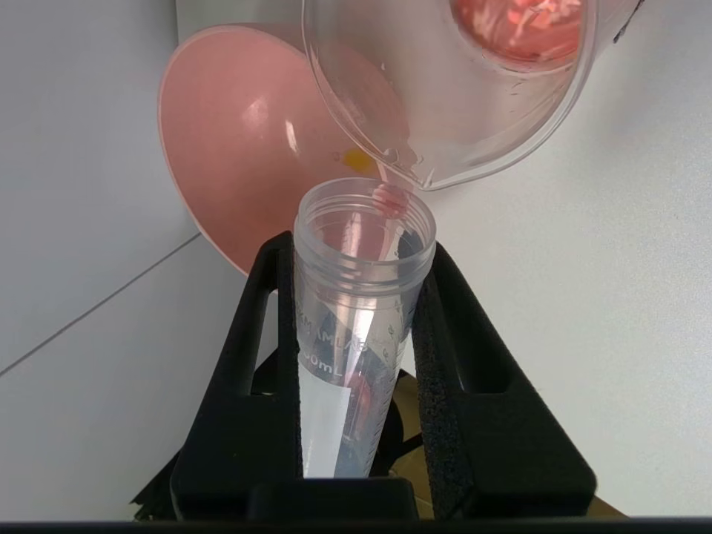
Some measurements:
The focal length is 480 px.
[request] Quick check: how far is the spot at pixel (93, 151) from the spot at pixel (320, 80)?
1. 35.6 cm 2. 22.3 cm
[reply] 2.
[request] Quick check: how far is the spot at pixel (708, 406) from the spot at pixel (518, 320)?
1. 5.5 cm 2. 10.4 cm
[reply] 2.
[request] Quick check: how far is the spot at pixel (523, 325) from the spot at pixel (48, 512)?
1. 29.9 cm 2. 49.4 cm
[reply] 2.
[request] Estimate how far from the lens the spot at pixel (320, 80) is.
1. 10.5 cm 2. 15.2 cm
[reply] 2.
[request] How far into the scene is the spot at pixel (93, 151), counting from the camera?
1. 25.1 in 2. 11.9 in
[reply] 2.
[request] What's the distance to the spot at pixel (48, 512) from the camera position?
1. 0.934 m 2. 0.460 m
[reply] 2.
